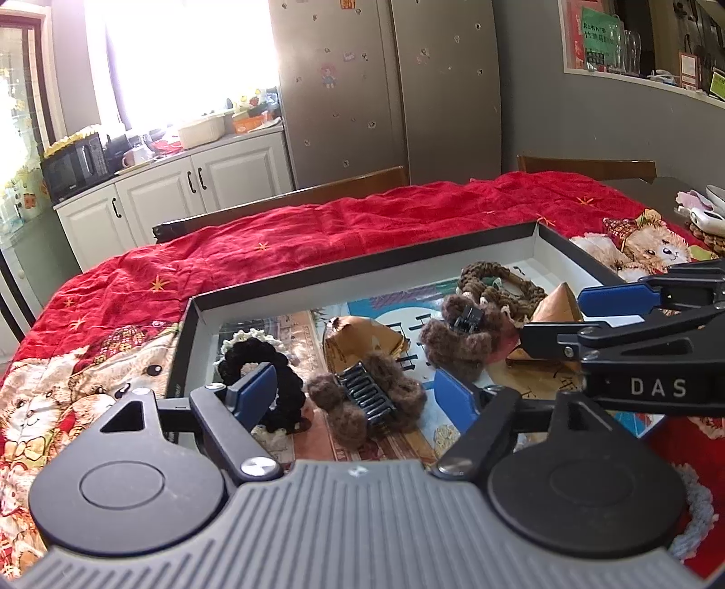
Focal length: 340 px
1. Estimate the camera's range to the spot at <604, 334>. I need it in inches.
4.1 in
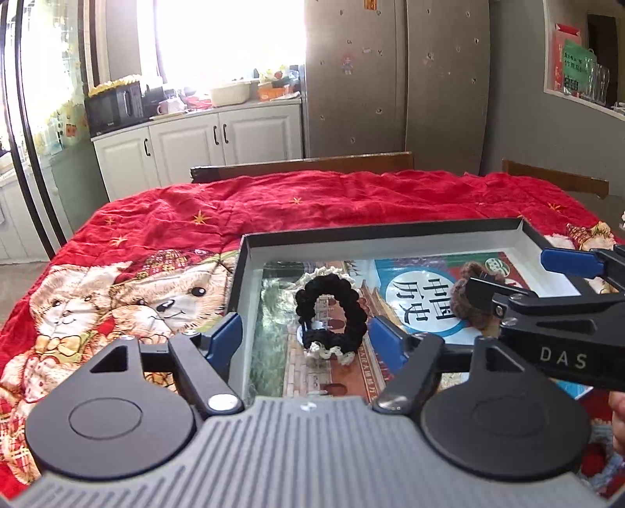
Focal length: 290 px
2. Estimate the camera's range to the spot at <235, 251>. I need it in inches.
12.3 in
